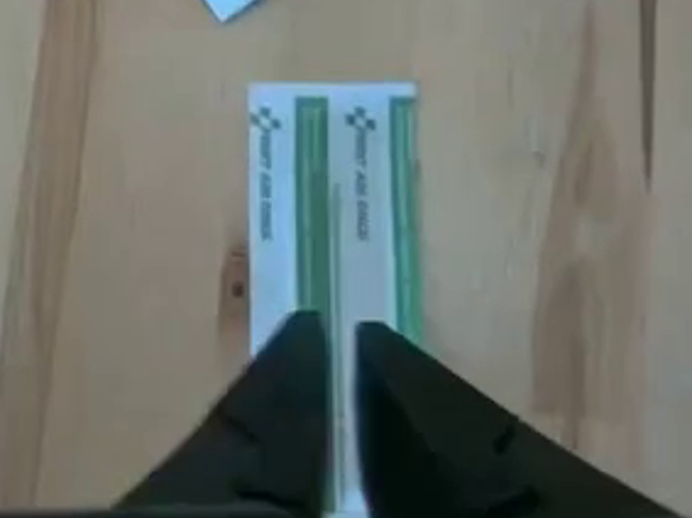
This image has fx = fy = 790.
The camera sees the spot at (292, 460) at a depth of 68 mm.
The distance from the camera to the spot at (177, 89) comes out to 164 mm.
The photo places the spot at (125, 431) at a depth of 158 mm.
Between the spot at (446, 331) and the spot at (292, 414), the object deeper in the scene is the spot at (446, 331).
The photo places the spot at (654, 409) at a depth of 168 mm.
